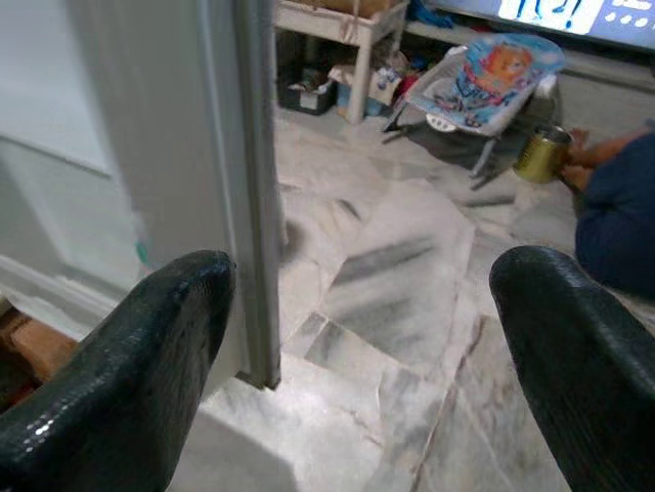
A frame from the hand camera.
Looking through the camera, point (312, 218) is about 128.3 centimetres away.
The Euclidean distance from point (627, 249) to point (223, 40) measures 119.1 centimetres.
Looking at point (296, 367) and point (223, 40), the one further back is point (296, 367).
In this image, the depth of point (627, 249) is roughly 108.3 centimetres.
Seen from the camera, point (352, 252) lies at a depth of 119.3 centimetres.
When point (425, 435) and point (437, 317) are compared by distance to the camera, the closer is point (425, 435).
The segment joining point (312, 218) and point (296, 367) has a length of 50.4 centimetres.
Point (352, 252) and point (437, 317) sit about 29.6 centimetres from each other.
